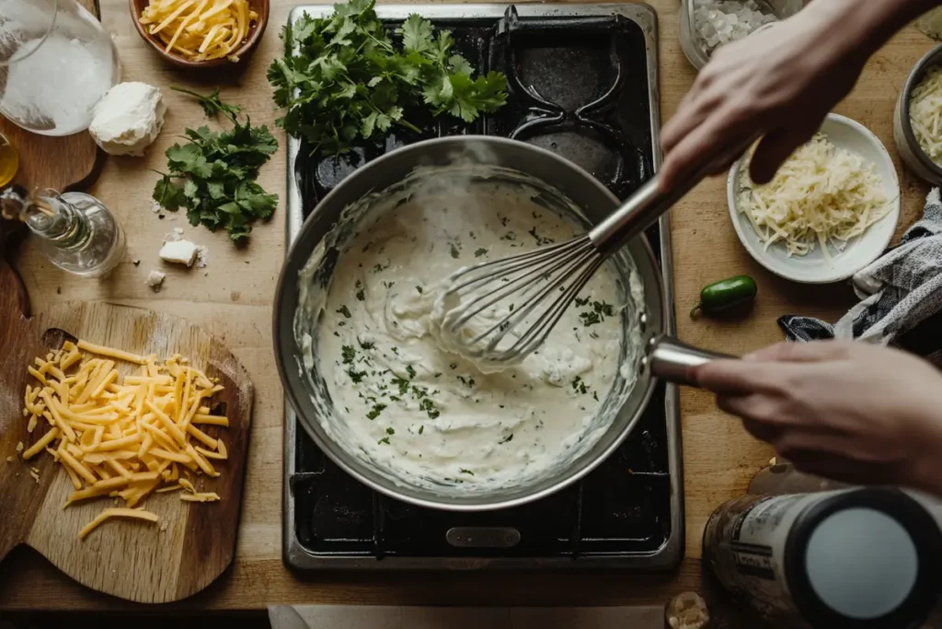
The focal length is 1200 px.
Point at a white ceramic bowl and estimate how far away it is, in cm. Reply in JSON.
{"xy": [855, 247], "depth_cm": 89.0}
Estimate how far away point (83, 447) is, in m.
0.862
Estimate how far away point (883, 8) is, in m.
0.664
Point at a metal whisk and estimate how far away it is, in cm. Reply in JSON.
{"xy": [540, 283], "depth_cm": 85.2}
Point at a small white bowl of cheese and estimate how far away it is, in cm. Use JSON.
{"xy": [811, 206], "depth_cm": 88.0}
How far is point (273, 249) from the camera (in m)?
0.913
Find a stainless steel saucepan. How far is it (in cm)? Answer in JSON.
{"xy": [557, 185], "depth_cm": 83.1}
